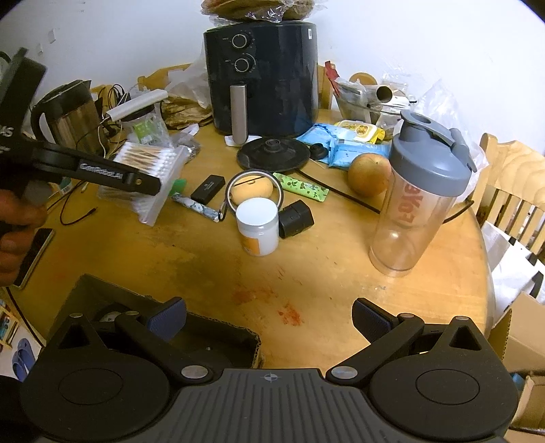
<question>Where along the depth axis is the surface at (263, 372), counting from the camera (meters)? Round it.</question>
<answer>Depth: 0.06 meters.</answer>
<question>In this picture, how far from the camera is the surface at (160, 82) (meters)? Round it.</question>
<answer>That's 0.83 meters.</answer>
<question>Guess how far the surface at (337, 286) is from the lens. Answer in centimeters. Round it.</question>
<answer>Its depth is about 31 centimeters.</answer>
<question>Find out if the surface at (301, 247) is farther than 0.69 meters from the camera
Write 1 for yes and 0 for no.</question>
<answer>0</answer>
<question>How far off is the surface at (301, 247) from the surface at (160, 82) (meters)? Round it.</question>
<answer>I'd say 0.94 meters.</answer>
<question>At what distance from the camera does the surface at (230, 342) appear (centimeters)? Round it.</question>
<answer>Its depth is about 24 centimeters.</answer>
